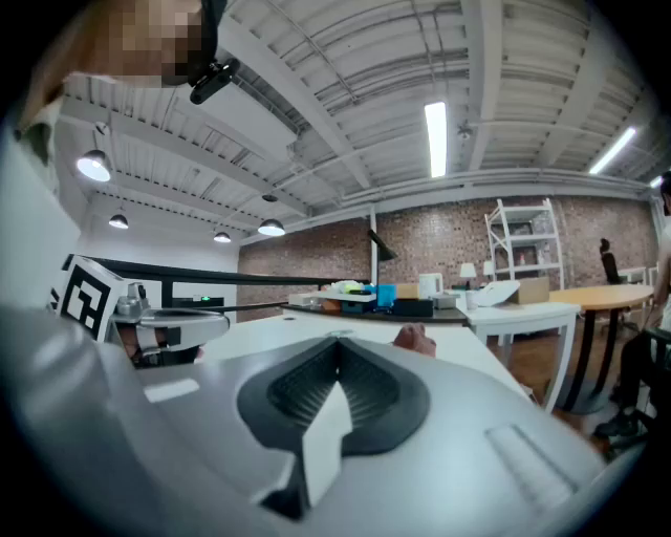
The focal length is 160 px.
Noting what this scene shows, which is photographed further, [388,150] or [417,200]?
[417,200]

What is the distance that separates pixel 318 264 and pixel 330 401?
3.69m

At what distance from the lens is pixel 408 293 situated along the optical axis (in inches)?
31.19

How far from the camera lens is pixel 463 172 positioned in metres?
1.95

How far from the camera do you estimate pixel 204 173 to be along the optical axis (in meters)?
2.40

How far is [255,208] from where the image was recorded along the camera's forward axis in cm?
401.5

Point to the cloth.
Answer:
(418,339)

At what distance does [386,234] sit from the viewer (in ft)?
10.06

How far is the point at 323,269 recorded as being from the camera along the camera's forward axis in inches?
147.91

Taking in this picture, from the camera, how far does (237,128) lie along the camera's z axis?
136.6 cm

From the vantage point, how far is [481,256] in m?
2.12

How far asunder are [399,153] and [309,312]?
8.770 feet

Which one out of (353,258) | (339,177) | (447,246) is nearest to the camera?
(447,246)

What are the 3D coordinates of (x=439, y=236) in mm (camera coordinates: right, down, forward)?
(1833, -460, 2533)

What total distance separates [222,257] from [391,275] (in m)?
5.53

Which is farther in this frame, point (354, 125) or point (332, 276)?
point (332, 276)

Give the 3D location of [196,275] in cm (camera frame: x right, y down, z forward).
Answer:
(-81.0, 7.6, 72.9)

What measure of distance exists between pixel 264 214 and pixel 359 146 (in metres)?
3.46
